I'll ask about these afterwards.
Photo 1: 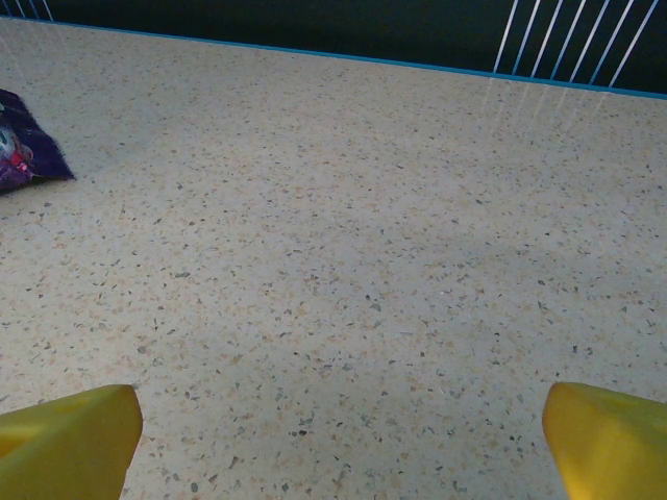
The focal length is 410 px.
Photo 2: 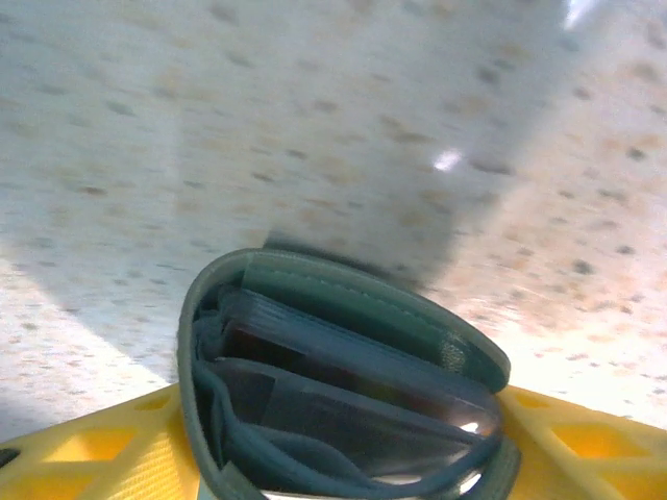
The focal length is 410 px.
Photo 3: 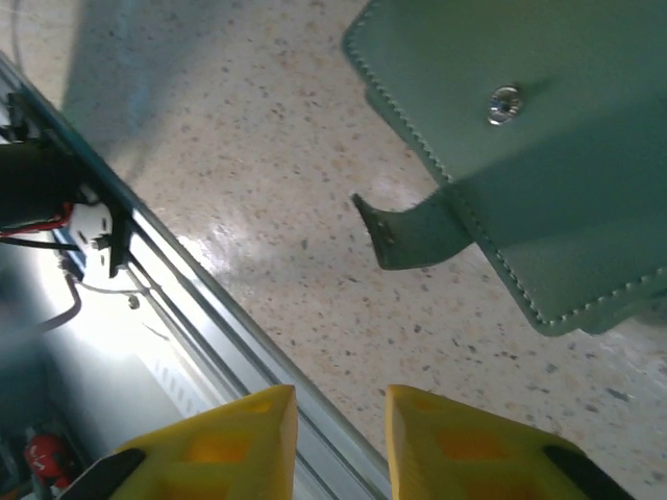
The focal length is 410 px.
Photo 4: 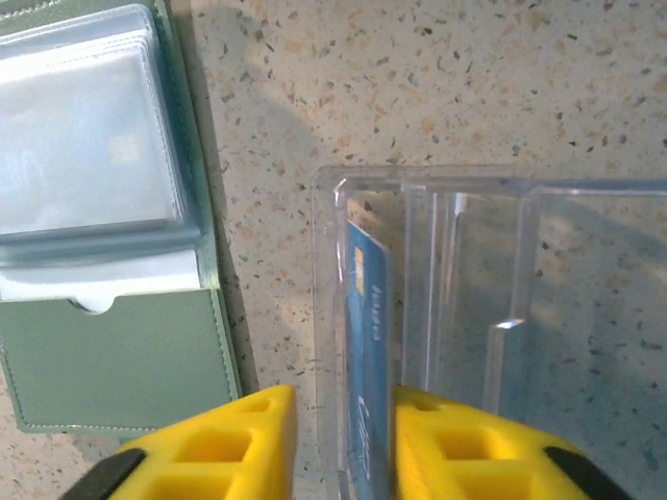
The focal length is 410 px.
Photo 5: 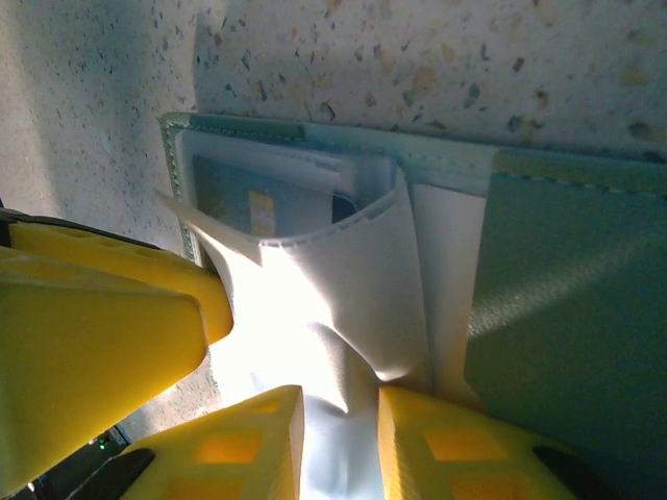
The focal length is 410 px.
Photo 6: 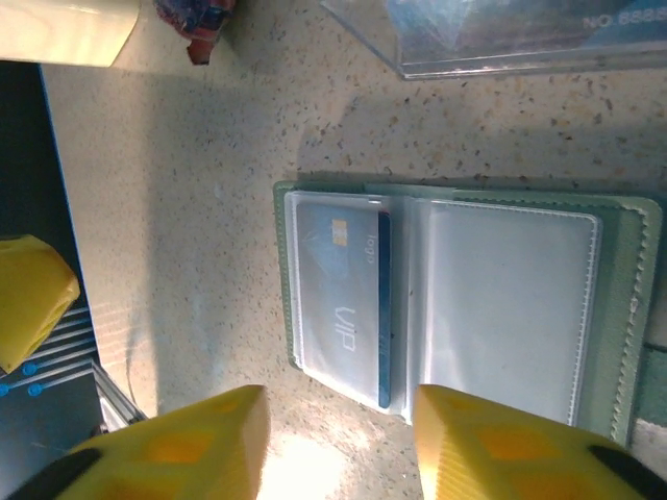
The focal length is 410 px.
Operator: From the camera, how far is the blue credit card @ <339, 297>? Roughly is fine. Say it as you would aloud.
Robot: eighteen centimetres
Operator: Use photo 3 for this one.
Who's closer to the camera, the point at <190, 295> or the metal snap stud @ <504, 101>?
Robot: the metal snap stud @ <504, 101>
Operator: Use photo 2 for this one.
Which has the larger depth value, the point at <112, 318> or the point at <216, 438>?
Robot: the point at <112, 318>
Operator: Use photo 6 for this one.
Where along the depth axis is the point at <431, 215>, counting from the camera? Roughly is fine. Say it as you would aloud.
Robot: fifteen centimetres
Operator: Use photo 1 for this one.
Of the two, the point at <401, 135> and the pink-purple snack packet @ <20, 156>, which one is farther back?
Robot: the point at <401, 135>
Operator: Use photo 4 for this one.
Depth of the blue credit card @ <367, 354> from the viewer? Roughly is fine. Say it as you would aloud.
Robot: eight centimetres
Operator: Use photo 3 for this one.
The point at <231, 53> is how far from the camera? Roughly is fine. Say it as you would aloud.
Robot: eighteen centimetres
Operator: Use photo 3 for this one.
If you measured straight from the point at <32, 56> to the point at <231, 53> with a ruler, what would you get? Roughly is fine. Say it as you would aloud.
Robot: twenty-six centimetres
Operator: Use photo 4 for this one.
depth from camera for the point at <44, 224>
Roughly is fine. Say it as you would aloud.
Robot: fourteen centimetres
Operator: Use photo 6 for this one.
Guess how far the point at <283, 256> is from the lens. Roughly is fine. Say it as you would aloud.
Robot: twenty-two centimetres
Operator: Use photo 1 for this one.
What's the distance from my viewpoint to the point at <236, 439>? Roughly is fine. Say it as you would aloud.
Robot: sixteen centimetres
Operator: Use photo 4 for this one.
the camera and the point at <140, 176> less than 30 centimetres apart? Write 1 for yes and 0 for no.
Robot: 1
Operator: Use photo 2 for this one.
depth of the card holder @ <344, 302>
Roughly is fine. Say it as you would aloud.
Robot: eight centimetres
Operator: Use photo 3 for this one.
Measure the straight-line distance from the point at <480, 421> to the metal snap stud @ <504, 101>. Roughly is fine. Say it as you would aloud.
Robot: nine centimetres
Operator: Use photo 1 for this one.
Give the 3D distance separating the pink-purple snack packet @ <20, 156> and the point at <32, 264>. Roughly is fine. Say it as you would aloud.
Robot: eight centimetres
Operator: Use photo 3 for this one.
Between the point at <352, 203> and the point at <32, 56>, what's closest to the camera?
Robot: the point at <352, 203>
